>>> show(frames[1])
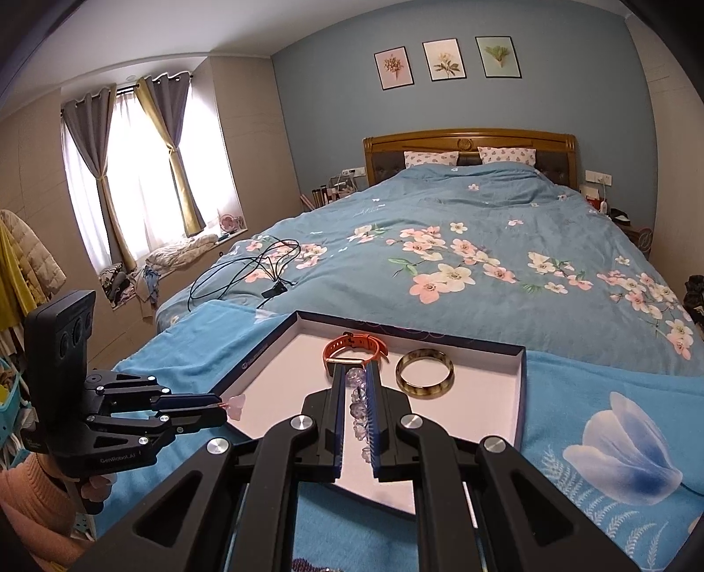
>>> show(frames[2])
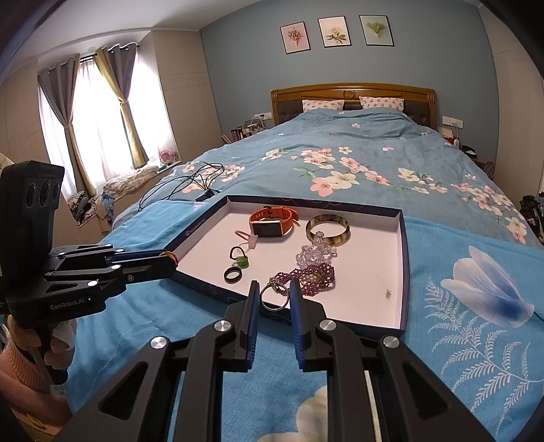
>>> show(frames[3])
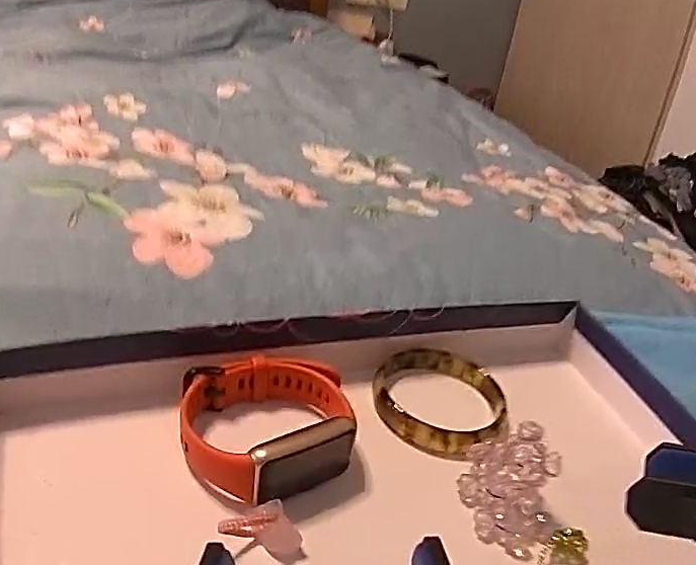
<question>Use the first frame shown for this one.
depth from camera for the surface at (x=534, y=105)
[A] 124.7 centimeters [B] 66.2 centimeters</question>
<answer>[A] 124.7 centimeters</answer>
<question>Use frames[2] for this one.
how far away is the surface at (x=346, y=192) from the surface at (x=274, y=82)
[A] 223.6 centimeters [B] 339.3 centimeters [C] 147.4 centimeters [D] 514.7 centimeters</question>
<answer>[A] 223.6 centimeters</answer>
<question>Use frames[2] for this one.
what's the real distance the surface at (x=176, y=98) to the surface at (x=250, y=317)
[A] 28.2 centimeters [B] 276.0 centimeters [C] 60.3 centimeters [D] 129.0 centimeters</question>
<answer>[B] 276.0 centimeters</answer>
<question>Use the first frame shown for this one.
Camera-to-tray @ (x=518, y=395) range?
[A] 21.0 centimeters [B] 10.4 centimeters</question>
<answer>[A] 21.0 centimeters</answer>
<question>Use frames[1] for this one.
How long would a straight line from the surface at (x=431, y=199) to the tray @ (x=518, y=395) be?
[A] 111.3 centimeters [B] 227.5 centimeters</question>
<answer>[A] 111.3 centimeters</answer>
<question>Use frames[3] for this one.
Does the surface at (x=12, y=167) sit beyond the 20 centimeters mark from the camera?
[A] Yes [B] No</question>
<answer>[A] Yes</answer>
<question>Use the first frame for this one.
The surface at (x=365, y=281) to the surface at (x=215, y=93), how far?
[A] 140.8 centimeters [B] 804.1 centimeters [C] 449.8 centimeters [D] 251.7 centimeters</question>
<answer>[D] 251.7 centimeters</answer>
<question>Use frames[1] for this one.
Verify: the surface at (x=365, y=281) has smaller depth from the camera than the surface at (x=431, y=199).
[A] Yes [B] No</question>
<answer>[A] Yes</answer>
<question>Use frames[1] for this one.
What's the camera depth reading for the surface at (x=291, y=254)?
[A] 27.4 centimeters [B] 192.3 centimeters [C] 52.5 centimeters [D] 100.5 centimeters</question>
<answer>[D] 100.5 centimeters</answer>
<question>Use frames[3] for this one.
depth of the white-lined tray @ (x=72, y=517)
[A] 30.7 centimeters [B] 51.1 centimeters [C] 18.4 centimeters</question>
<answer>[C] 18.4 centimeters</answer>
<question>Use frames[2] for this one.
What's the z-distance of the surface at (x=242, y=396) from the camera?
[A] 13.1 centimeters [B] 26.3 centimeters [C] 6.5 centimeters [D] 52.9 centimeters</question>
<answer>[A] 13.1 centimeters</answer>
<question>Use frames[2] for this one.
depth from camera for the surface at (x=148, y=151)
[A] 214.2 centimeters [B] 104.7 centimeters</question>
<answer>[A] 214.2 centimeters</answer>
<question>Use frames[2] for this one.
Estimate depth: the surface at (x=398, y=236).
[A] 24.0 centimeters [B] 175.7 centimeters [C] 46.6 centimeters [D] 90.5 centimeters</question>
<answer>[A] 24.0 centimeters</answer>
